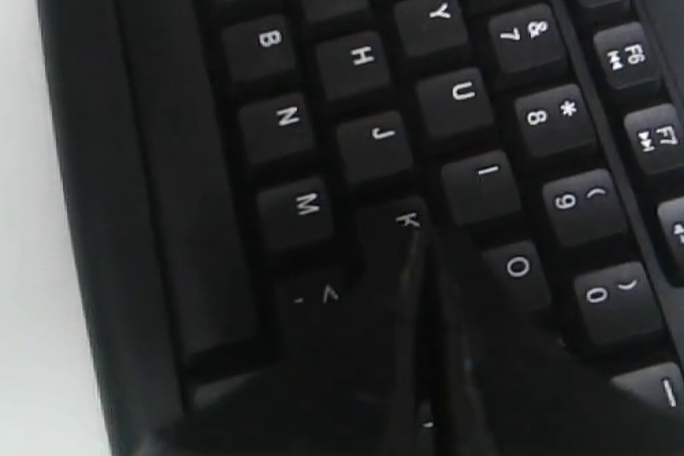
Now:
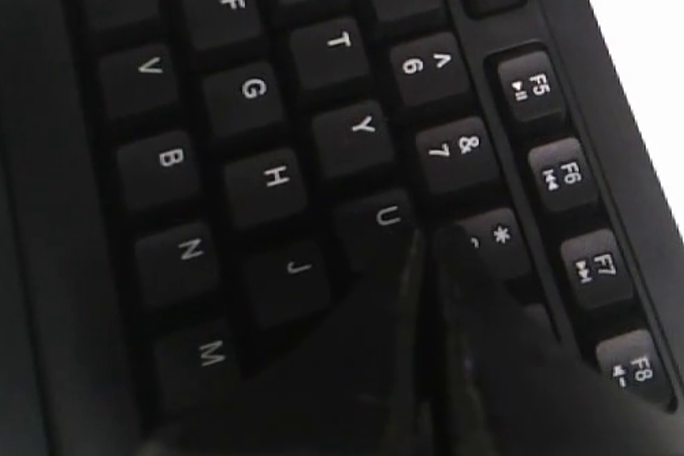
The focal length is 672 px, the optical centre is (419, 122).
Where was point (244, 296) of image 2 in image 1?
[334, 159]
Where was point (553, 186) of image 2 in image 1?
[616, 66]
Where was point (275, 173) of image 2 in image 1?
[361, 54]
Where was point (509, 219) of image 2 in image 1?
[575, 95]
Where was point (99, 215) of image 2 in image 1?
[208, 88]
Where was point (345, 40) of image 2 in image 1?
out of view
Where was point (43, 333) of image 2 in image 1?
[161, 187]
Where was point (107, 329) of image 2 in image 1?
[216, 184]
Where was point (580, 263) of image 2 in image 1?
[642, 134]
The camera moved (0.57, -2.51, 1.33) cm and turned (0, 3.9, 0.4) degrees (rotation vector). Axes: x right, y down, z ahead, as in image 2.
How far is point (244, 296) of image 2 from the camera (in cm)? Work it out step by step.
In image 1: (334, 159)
Lens distortion: small
Without the rotation = (334, 159) rotated by (0, -3.9, -0.4) degrees = (287, 160)
Shift in y = 160 − 296 = -136 px
Pixels from centre = 160 − 122 = 38 px
Depth = (focal length × move down − pixels from centre × move ahead) / shift = (672 × (-2.51) − 38 × 1.33) / (-136) = (-1686.72 − 50.54) / (-136) = -1737.26 / (-136) = 12.8 cm
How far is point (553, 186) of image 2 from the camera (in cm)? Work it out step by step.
In image 1: (616, 66)
Lens distortion: small
Without the rotation = (616, 66) rotated by (0, -3.9, -0.4) degrees = (567, 66)
Shift in y = 66 − 186 = -120 px
Pixels from centre = 66 − 122 = -56 px
Depth = (focal length × move down − pixels from centre × move ahead) / shift = (672 × (-2.51) − (-56) × 1.33) / (-120) = (-1686.72 − (-74.48)) / (-120) = -1612.24 / (-120) = 13.4 cm
